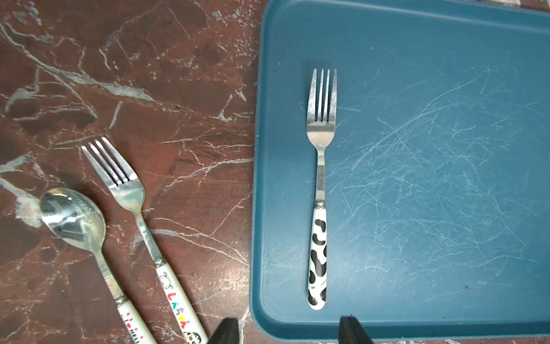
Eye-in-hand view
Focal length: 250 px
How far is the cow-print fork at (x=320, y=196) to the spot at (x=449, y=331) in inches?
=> Roughly 7.1 inches
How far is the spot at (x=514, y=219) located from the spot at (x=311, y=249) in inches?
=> Roughly 7.7 inches
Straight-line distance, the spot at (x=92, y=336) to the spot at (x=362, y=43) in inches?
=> Roughly 12.5 inches
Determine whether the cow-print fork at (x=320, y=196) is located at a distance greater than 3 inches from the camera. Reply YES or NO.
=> YES
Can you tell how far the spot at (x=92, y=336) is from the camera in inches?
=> Roughly 8.3 inches
